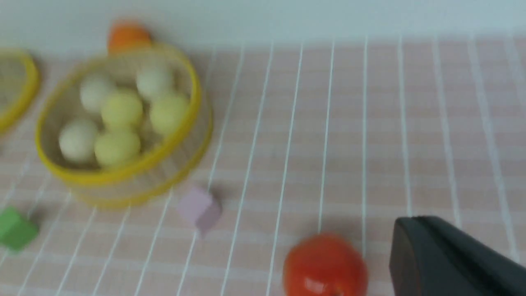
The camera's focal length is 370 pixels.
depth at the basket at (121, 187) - 43.3 cm.
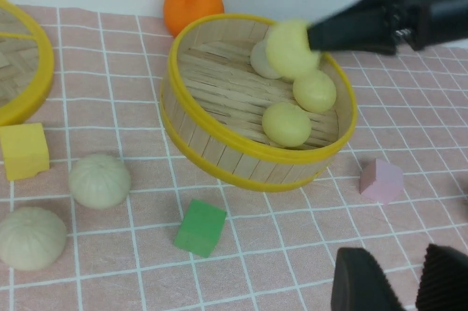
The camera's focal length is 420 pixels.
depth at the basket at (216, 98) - 46.4 cm.
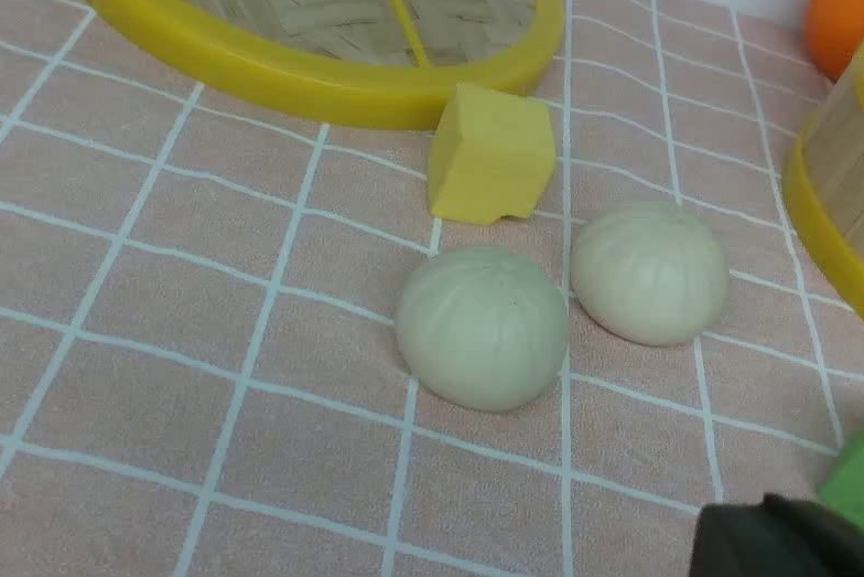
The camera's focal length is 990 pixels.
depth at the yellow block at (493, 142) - 33.5 cm.
